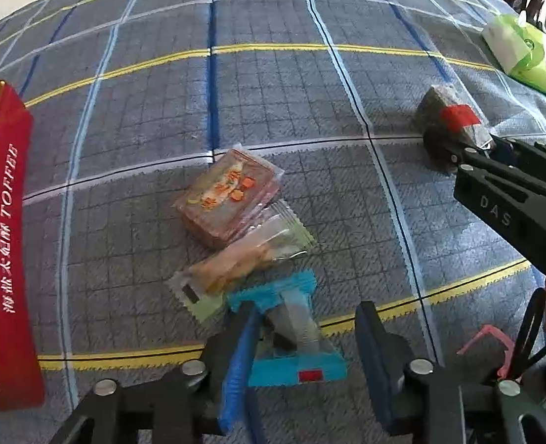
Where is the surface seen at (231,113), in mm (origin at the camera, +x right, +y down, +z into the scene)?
(-29, -72, 194)

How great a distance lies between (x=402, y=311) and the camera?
0.149 meters

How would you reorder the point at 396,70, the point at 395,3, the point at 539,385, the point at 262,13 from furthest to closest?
1. the point at 395,3
2. the point at 262,13
3. the point at 396,70
4. the point at 539,385

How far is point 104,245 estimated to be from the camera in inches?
6.14

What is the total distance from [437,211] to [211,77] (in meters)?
0.187

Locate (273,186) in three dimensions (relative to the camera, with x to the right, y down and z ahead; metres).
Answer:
(0.000, -0.018, 0.154)

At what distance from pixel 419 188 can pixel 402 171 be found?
0.015 m

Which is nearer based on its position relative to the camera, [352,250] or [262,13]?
[352,250]

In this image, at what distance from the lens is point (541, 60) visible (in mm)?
214

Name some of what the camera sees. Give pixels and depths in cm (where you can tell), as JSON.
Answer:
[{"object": "teal packet", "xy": [293, 341], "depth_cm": 11.7}, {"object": "red toffee tin", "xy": [1, 252]}]

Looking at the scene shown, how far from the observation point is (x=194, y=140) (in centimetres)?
18.5

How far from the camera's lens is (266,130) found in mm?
189

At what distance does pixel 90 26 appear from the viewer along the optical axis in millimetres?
249

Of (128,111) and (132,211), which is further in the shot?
(128,111)

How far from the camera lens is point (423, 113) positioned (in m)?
0.187

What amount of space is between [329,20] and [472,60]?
6.61 inches

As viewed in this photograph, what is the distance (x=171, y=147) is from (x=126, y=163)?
0.032m

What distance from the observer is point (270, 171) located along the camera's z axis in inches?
6.05
